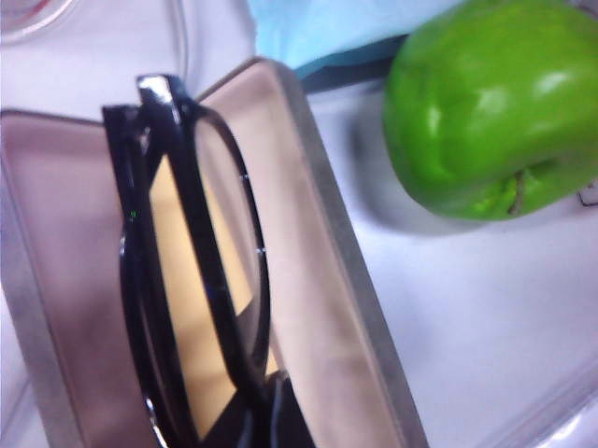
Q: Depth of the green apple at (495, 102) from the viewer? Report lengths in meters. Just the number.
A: 0.120
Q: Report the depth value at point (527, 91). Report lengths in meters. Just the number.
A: 0.118
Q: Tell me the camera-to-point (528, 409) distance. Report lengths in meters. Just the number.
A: 0.184
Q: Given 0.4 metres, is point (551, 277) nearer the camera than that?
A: Yep
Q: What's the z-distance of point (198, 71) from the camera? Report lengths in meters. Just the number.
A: 0.186
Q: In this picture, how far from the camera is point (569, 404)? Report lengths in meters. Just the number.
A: 0.186
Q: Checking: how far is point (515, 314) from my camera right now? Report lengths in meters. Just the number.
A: 0.188
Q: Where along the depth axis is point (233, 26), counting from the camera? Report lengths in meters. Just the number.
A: 0.189
